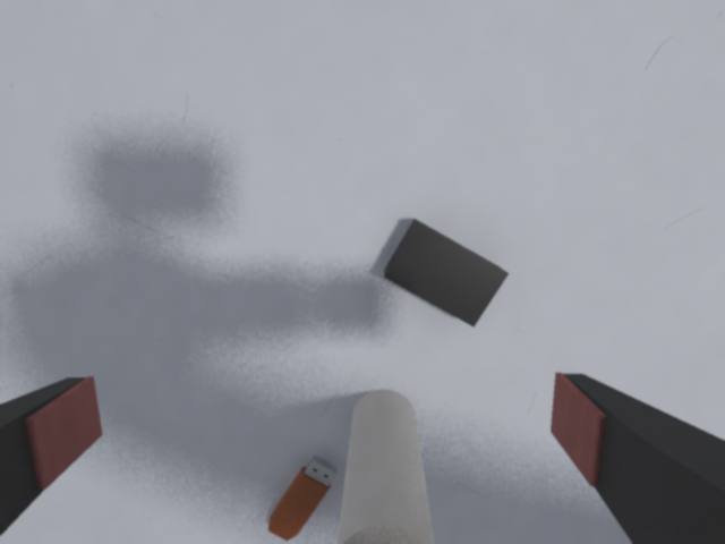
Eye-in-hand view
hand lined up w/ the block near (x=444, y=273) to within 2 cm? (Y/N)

N.

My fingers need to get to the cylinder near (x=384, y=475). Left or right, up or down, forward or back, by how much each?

Right 1.6 cm, down 4.9 cm, forward 4.0 cm.

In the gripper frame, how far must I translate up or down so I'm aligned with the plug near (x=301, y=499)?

Down 10.4 cm.

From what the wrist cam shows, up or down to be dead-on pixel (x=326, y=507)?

Down.

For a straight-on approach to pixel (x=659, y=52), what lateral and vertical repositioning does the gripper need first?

Right 12.5 cm, up 9.8 cm.

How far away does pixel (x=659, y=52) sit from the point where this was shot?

16.8 cm.

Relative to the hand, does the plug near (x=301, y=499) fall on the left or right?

Left.

